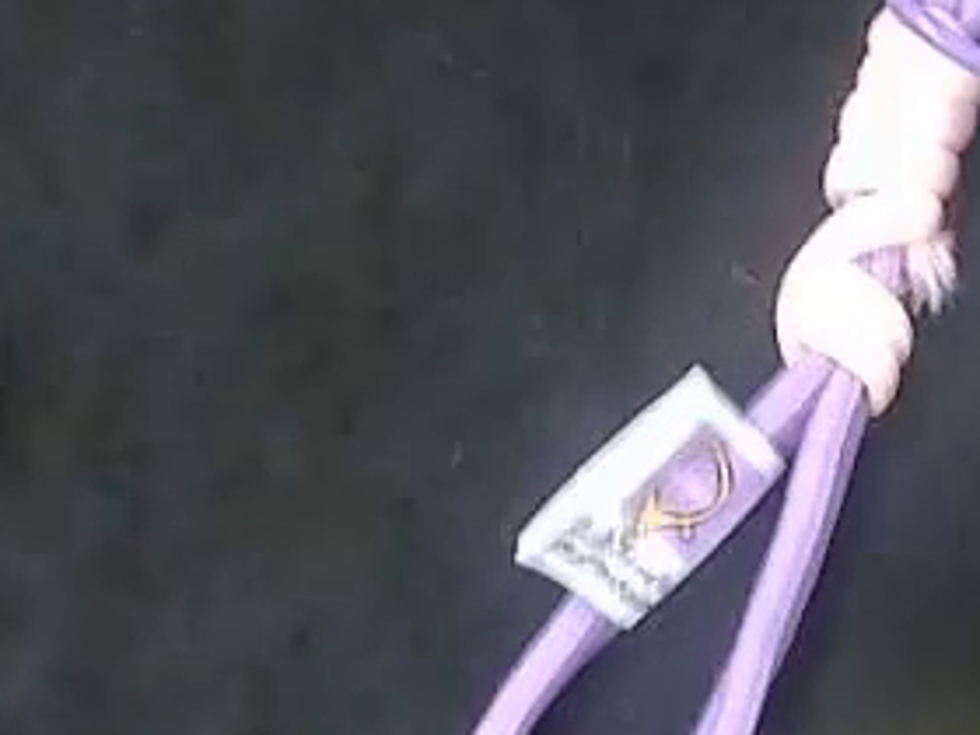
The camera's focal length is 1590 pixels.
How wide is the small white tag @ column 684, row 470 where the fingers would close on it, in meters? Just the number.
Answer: 0.019
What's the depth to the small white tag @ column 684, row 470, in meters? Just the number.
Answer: 0.197
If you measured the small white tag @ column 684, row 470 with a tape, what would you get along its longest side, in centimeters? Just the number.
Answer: 3.1
